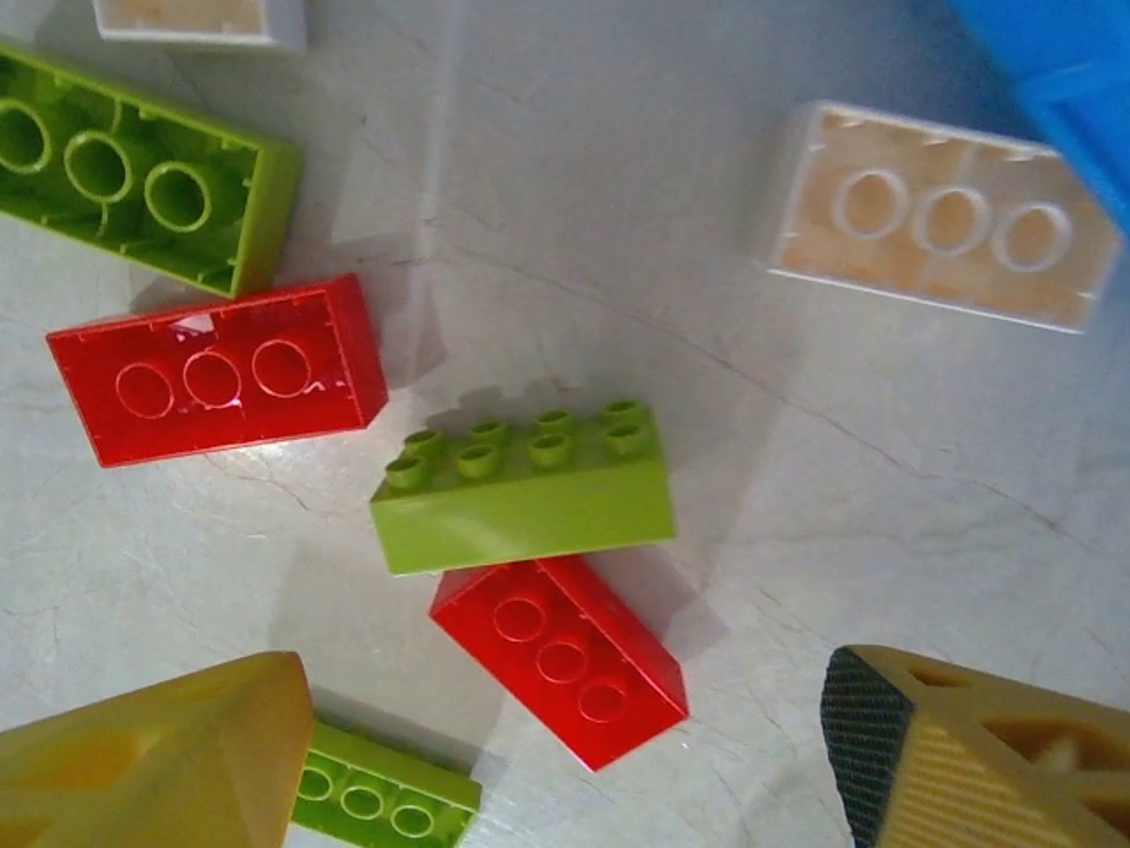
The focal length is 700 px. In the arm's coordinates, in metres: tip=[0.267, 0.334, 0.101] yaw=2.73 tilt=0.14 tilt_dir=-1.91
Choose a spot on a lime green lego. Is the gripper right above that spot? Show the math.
Lime green lego: at (143, 177)
Spot straight below the gripper: (569, 512)
Gap right in the image: about -0.086 m
Gap up in the image: about 0.068 m
Image right, in the arm's axes = (cos(yaw), sin(yaw)) = (cos(2.73), sin(2.73)) = (-0.916, 0.400)
Image up, in the arm's axes = (-sin(yaw), cos(yaw)) = (-0.400, -0.916)
Move = gap right * image right + gap up * image up = -0.086 * (-0.916, 0.400) + 0.068 * (-0.400, -0.916) = (0.052, -0.097) m
New position = tip + move = (0.267, 0.334) + (0.052, -0.097) = (0.319, 0.237) m
Length of the move = sqrt(0.052^2 + (-0.097)^2) = 0.110 m
Lined up (within 0.02 m)? 0.110 >= 0.02, so no
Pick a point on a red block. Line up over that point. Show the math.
Red block: at (272, 366)
Spot straight below the gripper: (569, 512)
Gap right in the image: about -0.065 m
Gap up in the image: about 0.028 m
Image right, in the arm's axes = (cos(yaw), sin(yaw)) = (cos(2.73), sin(2.73)) = (-0.916, 0.400)
Image up, in the arm's axes = (-sin(yaw), cos(yaw)) = (-0.400, -0.916)
Move = gap right * image right + gap up * image up = -0.065 * (-0.916, 0.400) + 0.028 * (-0.400, -0.916) = (0.048, -0.052) m
New position = tip + move = (0.267, 0.334) + (0.048, -0.052) = (0.315, 0.282) m
Length of the move = sqrt(0.048^2 + (-0.052)^2) = 0.071 m
Lined up before the move (within 0.02 m)? 0.071 >= 0.02, so no
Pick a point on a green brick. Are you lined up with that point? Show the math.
Green brick: at (366, 794)
Spot straight below the gripper: (569, 512)
Gap right in the image: about -0.063 m
Gap up in the image: about -0.108 m
Image right, in the arm's axes = (cos(yaw), sin(yaw)) = (cos(2.73), sin(2.73)) = (-0.916, 0.400)
Image up, in the arm's axes = (-sin(yaw), cos(yaw)) = (-0.400, -0.916)
Move = gap right * image right + gap up * image up = -0.063 * (-0.916, 0.400) + (-0.108) * (-0.400, -0.916) = (0.101, 0.074) m
New position = tip + move = (0.267, 0.334) + (0.101, 0.074) = (0.368, 0.408) m
Length of the move = sqrt(0.101^2 + 0.074^2) = 0.125 m
Lined up (within 0.02 m)? 0.125 >= 0.02, so no
